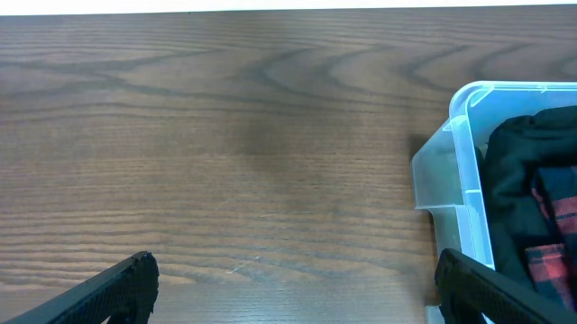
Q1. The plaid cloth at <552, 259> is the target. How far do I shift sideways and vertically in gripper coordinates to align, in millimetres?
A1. right by 198 and down by 90

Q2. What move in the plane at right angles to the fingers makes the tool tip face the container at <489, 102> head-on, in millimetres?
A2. right by 164 and up by 12

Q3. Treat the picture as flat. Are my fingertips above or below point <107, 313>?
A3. above

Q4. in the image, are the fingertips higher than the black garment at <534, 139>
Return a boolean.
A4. false

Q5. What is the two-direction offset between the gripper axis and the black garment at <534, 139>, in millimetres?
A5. right by 217 and down by 23

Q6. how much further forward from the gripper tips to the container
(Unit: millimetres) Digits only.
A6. 164

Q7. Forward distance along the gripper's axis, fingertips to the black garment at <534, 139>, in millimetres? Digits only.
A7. 170

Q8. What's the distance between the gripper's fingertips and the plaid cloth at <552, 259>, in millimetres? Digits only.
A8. 237

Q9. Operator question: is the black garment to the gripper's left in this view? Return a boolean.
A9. false

